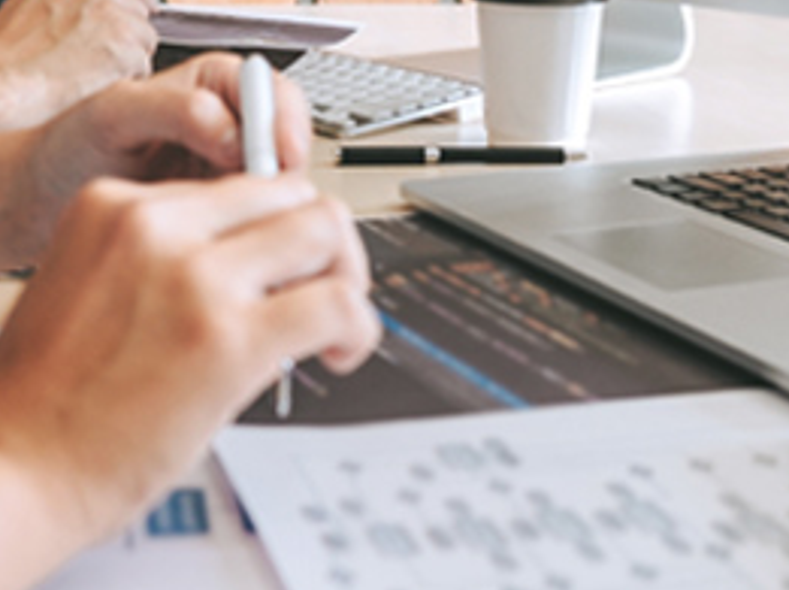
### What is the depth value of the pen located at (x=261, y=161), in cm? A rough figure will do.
65 cm.

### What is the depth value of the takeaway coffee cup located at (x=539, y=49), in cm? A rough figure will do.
99 cm.

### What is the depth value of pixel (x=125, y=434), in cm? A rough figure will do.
56 cm.

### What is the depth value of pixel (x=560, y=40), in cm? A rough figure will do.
98 cm.

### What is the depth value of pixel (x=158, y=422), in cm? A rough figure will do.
56 cm.

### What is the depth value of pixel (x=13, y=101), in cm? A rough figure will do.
93 cm.

